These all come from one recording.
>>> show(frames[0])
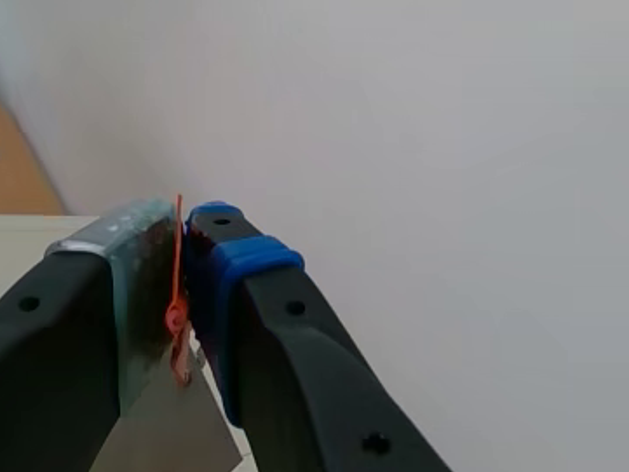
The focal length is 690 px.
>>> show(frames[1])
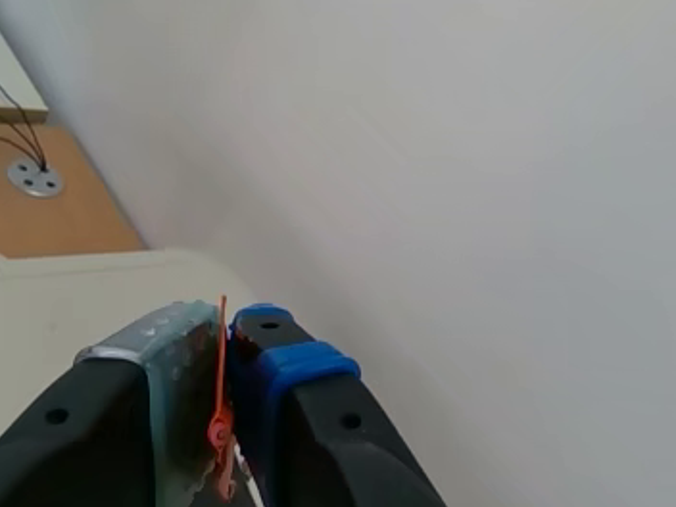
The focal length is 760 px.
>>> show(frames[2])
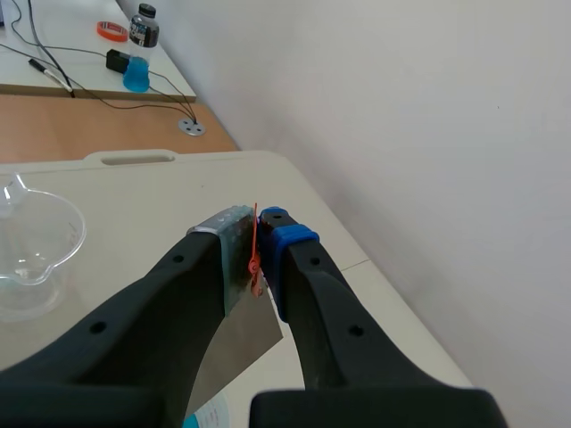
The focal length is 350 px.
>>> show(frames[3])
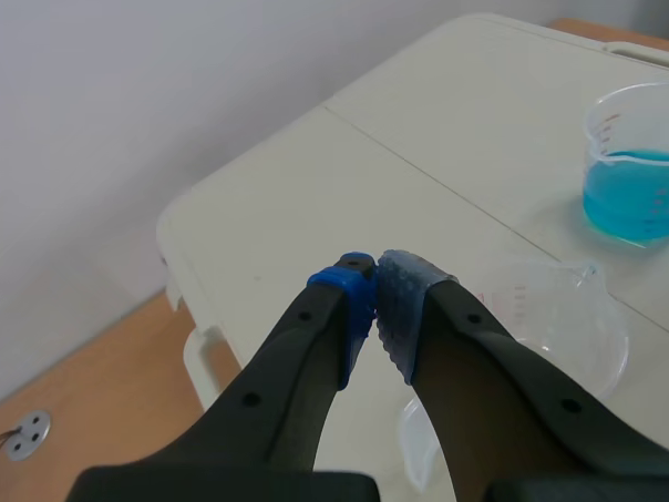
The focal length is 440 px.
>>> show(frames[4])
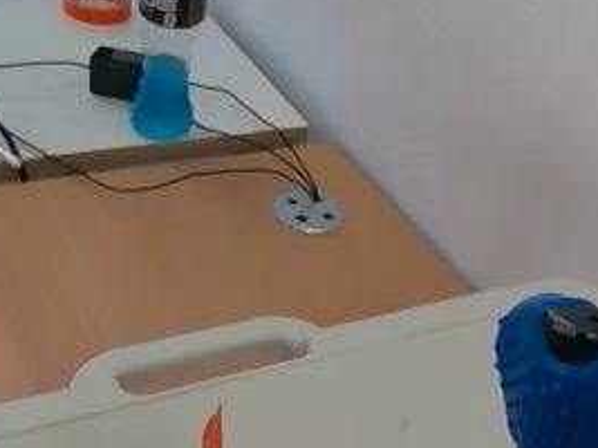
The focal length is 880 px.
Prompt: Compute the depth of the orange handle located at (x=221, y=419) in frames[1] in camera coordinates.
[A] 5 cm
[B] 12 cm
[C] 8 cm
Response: [B] 12 cm

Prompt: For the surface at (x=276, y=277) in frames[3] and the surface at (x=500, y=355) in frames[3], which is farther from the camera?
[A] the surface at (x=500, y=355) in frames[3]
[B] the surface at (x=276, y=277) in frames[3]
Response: [B] the surface at (x=276, y=277) in frames[3]

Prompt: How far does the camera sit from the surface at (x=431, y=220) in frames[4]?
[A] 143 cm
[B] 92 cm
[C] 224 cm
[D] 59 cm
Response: [B] 92 cm

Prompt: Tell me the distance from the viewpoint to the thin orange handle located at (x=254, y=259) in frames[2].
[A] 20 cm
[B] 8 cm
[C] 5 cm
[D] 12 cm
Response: [D] 12 cm

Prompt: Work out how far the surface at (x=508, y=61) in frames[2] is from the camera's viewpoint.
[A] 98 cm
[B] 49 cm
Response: [B] 49 cm

